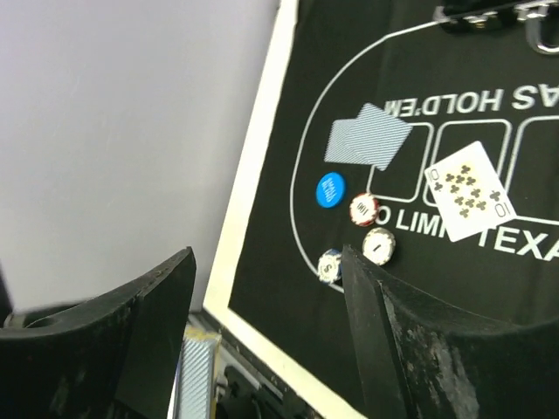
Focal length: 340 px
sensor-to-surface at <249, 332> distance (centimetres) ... 57
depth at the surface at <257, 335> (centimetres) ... 56
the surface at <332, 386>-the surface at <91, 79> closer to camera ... surface at <332, 386>
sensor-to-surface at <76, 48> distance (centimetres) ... 54
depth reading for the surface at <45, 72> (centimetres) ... 53
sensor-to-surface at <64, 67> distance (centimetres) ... 54
